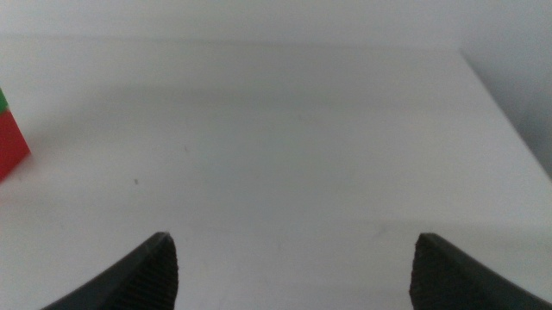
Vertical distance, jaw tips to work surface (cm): 13.0
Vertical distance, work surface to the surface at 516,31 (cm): 3.0
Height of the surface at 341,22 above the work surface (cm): 3.8
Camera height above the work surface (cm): 22.7
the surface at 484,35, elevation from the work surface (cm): 2.3
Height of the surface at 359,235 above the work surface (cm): 0.0
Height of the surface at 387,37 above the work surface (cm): 1.6
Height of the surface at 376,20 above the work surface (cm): 4.1
